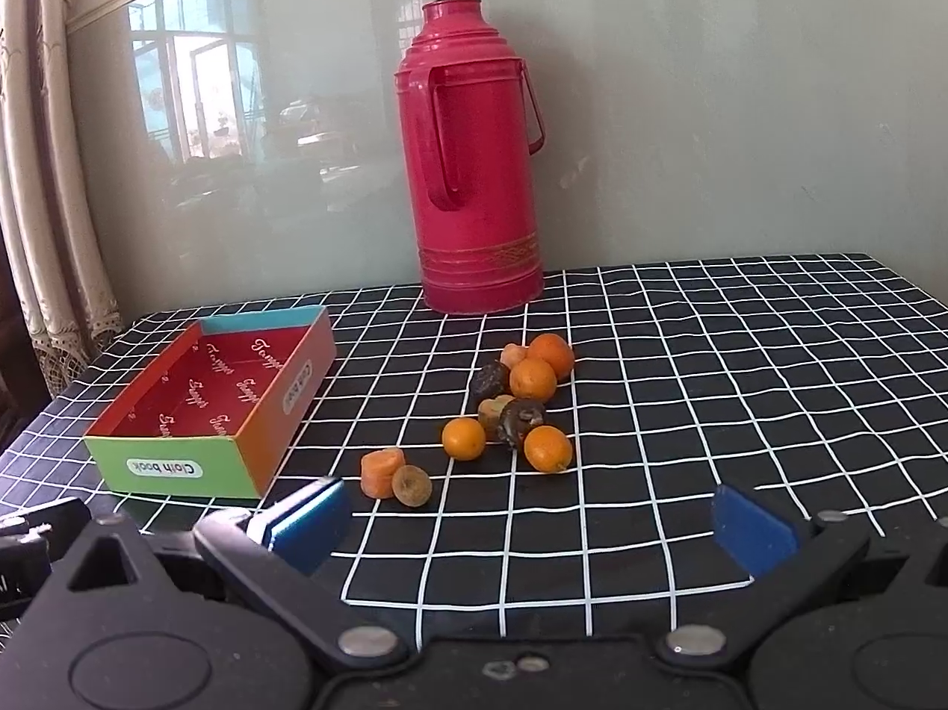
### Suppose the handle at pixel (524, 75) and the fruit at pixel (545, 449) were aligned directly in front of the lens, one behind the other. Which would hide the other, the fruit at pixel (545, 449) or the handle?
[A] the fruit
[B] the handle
A

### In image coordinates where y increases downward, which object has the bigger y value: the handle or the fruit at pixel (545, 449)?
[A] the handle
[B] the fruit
B

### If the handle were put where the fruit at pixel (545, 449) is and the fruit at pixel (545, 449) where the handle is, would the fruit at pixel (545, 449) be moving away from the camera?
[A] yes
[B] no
A

